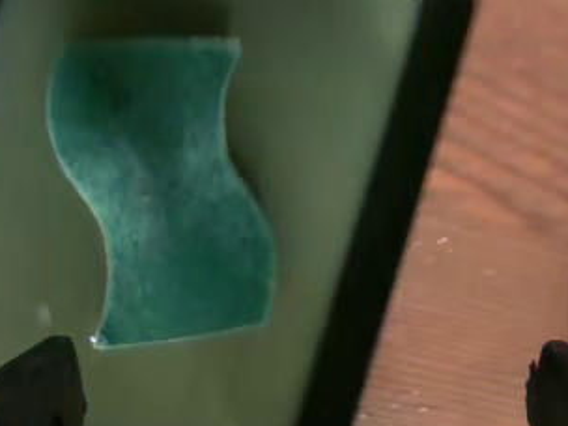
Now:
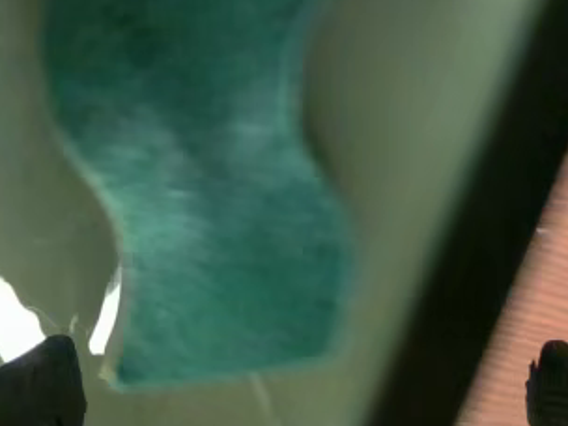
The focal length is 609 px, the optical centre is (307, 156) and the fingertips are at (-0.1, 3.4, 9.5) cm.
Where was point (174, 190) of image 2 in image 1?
[142, 195]
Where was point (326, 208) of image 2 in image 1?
[251, 212]
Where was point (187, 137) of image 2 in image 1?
[150, 159]
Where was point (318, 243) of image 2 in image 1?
[247, 237]
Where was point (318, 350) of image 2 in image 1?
[251, 319]
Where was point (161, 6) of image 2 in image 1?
[131, 73]
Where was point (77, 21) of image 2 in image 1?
[73, 84]
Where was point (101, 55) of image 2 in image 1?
[89, 106]
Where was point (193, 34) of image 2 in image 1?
[153, 90]
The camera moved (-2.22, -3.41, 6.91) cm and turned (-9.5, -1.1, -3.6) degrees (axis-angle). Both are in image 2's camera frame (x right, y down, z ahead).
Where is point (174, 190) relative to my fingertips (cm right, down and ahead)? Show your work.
Match in image 1: (142, 195)
Lens distortion: small
Without the rotation = (142, 195) rotated by (9.5, 1.1, 3.6) degrees = (155, 84)
Shift in y = 84 − 190 = -106 px
Pixels from centre = 84 − 156 = -72 px
Depth = (focal length × move down − pixels from centre × move ahead) ÷ shift = (609 × (-3.41) − (-72) × 6.91) ÷ (-106) = (-2076.69 − (-497.52)) ÷ (-106) = -1579.17 ÷ (-106) = 14.9 cm
Right of the camera = (x − centre x) × depth ÷ focal length = (174 − 307) × 14.9 ÷ 609 = -3.3 cm
Down from the camera = (y − centre y) × depth ÷ focal length = (190 − 156) × 14.9 ÷ 609 = 0.8 cm
From the fingertips = (right, down, depth) − fingertips = (-3.3, 0.8, 14.9) − (-0.1, 3.4, 9.5) = (-3.2, -2.6, 5.4) cm
Between the fingers? no
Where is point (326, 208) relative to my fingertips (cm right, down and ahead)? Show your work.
Match in image 1: (251, 212)
Lens distortion: small
Without the rotation = (251, 212) rotated by (9.5, 1.1, 3.6) degrees = (263, 108)
Shift in y = 108 − 208 = -100 px
Pixels from centre = 108 − 156 = -48 px
Depth = (focal length × move down − pixels from centre × move ahead) ÷ shift = (609 × (-3.41) − (-48) × 6.91) ÷ (-100) = (-2076.69 − (-331.68)) ÷ (-100) = -1745.01 ÷ (-100) = 17.5 cm
Right of the camera = (x − centre x) × depth ÷ focal length = (326 − 307) × 17.5 ÷ 609 = 0.5 cm
Down from the camera = (y − centre y) × depth ÷ focal length = (208 − 156) × 17.5 ÷ 609 = 1.5 cm
From the fingertips = (right, down, depth) − fingertips = (0.5, 1.5, 17.5) − (-0.1, 3.4, 9.5) = (0.6, -1.9, 8.0) cm
Between the fingers? no
